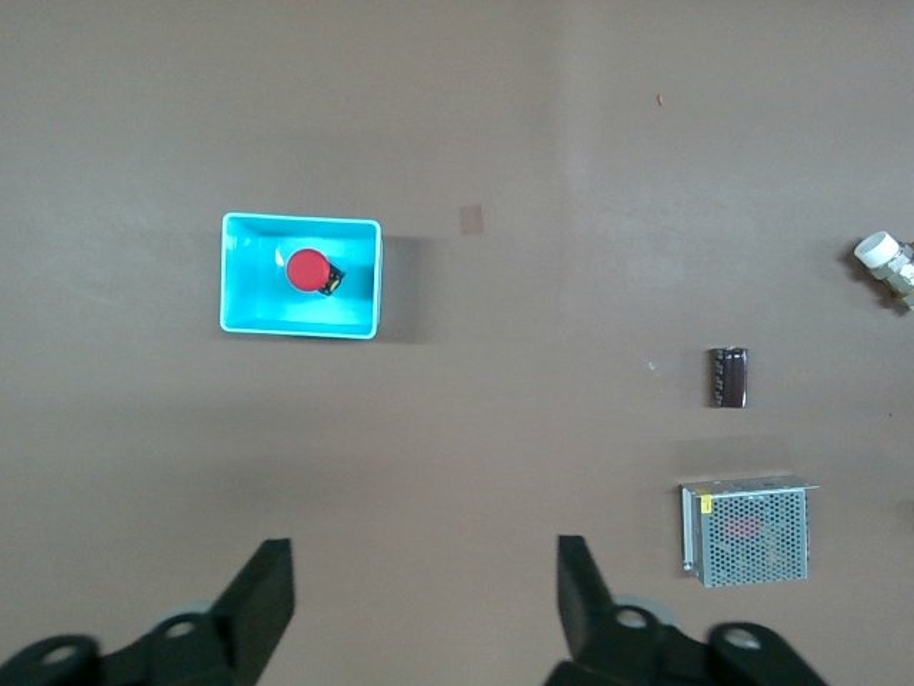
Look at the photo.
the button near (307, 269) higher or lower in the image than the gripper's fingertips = higher
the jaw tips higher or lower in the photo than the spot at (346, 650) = higher
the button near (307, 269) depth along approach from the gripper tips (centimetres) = 34
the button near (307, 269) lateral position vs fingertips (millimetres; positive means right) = -129
